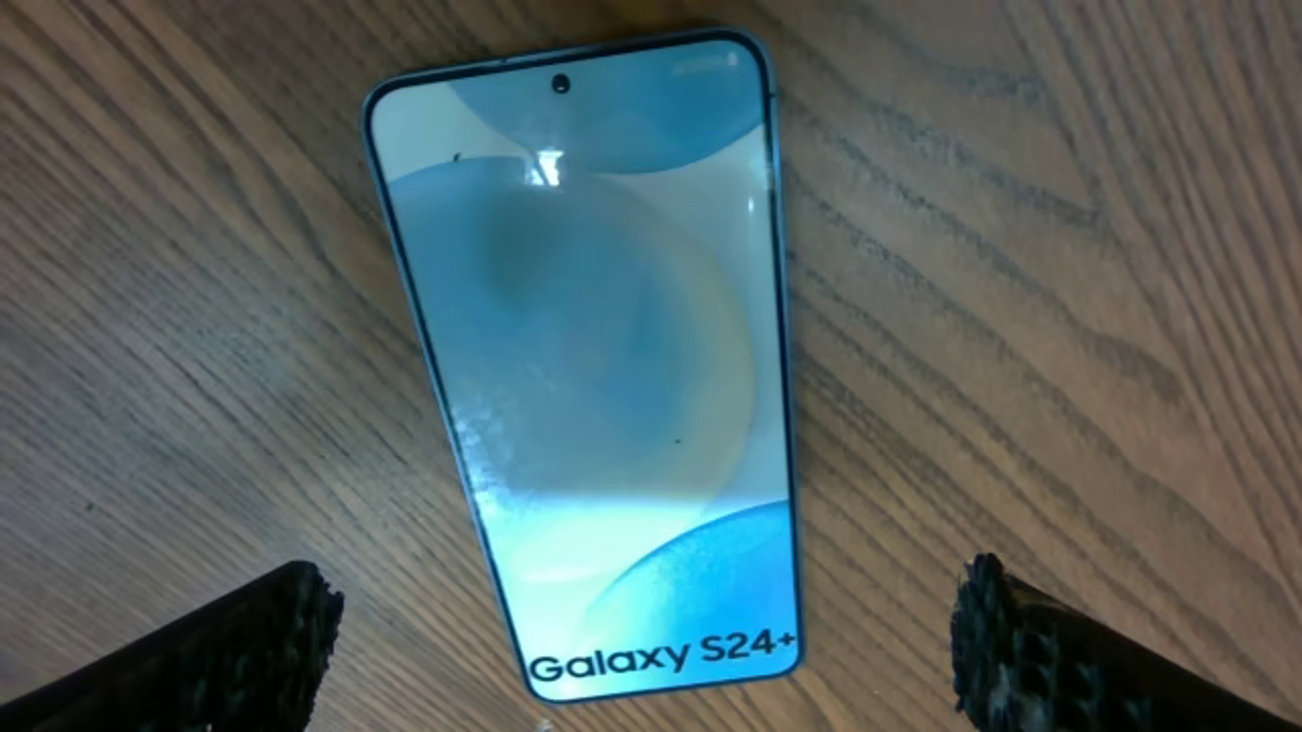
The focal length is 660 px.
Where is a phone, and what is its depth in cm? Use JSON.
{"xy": [576, 163], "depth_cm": 11.9}
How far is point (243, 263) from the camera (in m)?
0.136
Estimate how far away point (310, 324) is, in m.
0.142
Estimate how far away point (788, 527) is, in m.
0.155
